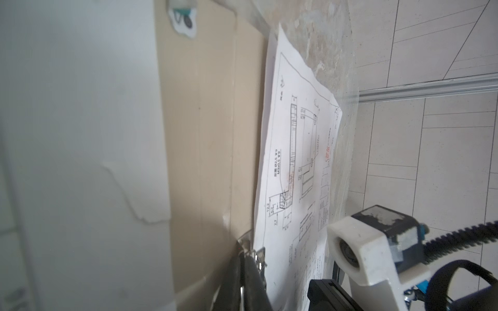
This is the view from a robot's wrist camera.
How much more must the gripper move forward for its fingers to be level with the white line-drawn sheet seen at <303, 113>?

0.092m

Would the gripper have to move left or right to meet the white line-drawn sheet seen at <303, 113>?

right

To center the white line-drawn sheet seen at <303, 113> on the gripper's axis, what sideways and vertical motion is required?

right: 0.057m, up: 0.057m

